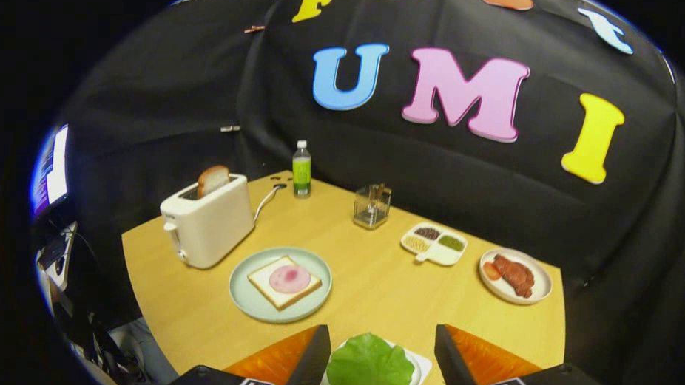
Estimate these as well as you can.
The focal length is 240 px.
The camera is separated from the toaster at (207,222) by 441 mm.
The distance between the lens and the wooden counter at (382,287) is 426 mm.
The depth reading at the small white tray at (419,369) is 233 mm.
